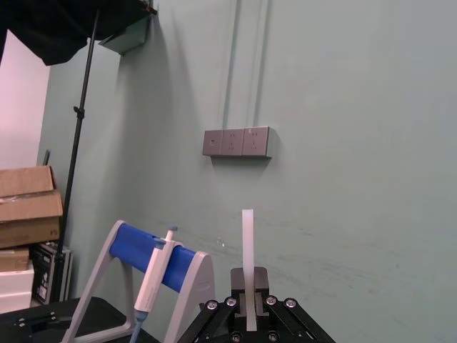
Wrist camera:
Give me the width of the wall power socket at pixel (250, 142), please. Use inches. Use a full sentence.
The estimated width of the wall power socket at pixel (250, 142) is 3.4 in.
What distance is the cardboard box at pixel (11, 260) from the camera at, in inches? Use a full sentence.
Judging by eye, the cardboard box at pixel (11, 260) is 57.8 in from the camera.
